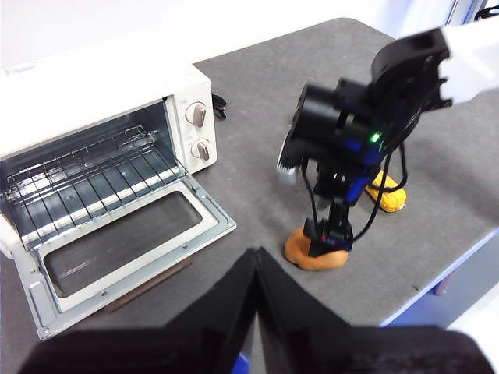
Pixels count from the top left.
Q: Does the potato near x=316, y=255 lie closer than 600 millimeters to the tips of the claw?
A: Yes.
